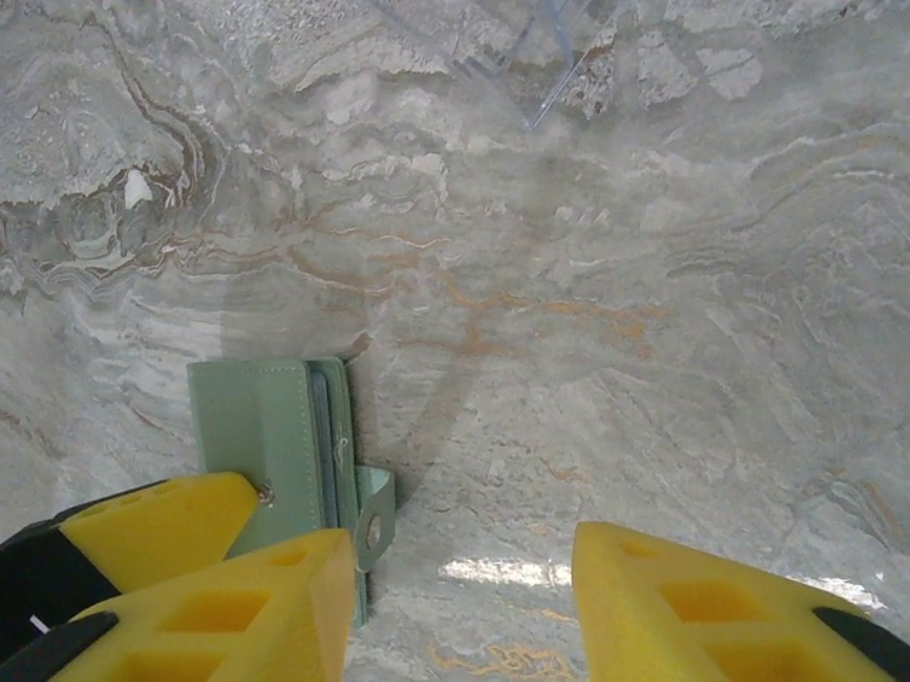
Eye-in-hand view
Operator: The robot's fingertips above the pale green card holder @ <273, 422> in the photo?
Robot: no
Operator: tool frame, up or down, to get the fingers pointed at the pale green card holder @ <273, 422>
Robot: down
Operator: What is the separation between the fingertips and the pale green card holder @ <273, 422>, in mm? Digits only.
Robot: 137
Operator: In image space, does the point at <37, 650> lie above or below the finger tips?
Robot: below
